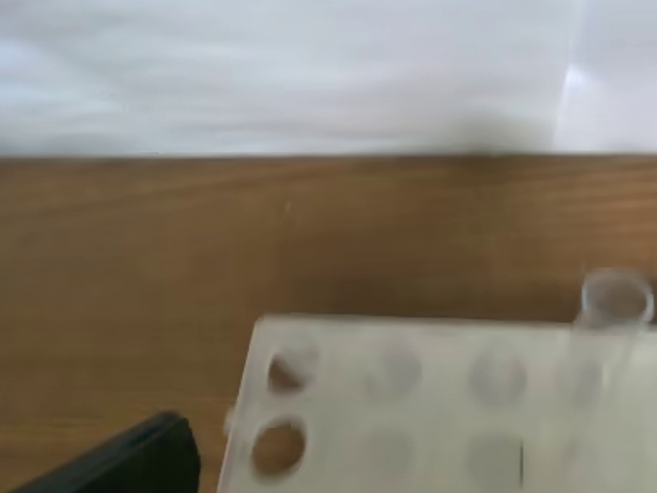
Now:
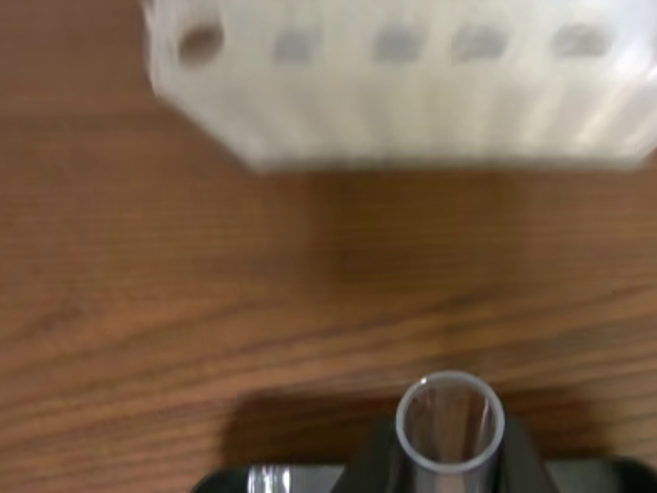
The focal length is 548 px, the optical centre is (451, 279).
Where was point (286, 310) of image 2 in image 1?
out of view
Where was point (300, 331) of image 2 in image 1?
out of view
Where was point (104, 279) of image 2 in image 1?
out of view
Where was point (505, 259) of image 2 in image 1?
out of view
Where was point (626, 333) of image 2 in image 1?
out of view
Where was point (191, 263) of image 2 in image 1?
out of view
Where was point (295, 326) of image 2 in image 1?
out of view
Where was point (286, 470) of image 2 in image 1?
out of view
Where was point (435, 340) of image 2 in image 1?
out of view
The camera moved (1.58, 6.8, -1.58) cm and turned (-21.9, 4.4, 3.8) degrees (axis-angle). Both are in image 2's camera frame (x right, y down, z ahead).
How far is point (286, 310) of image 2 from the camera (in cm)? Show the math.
Same point in image 1: out of view, so can't triangulate
Estimated depth ≈ 25.5 cm
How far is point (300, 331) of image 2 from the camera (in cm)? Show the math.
Same point in image 1: out of view, so can't triangulate
Estimated depth ≈ 25.4 cm
